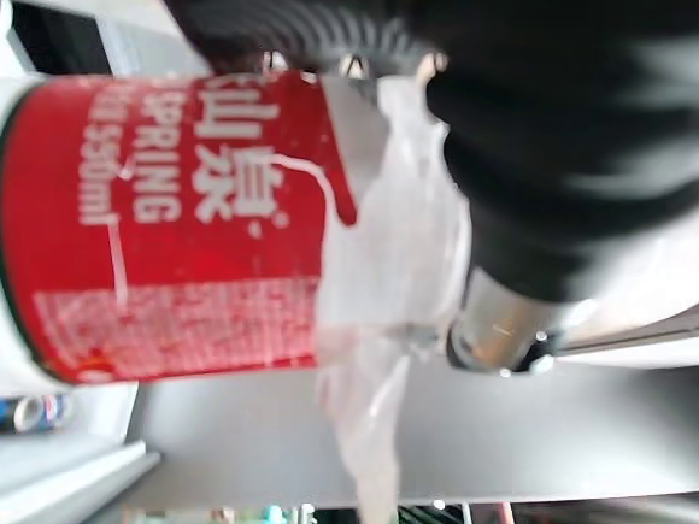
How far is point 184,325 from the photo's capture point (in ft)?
0.265

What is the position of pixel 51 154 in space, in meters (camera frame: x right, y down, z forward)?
(-0.055, -0.020, 0.073)

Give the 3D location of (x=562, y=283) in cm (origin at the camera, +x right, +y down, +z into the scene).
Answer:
(4.0, 0.4, 7.0)

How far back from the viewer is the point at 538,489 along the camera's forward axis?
72.5 cm

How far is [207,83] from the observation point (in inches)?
3.29

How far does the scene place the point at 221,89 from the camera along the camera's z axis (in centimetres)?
8.2

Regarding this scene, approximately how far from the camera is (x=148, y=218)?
0.254ft

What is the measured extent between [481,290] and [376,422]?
0.039 metres

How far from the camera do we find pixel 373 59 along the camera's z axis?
0.082m

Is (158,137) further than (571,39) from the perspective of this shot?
Yes

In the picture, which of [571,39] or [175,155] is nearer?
[571,39]

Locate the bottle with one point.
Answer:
[165, 225]

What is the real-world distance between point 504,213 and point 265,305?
0.164ft

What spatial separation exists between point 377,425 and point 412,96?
75 millimetres

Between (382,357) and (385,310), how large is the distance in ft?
0.036

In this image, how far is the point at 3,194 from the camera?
0.236 ft

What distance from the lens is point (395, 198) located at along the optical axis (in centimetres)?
7.9
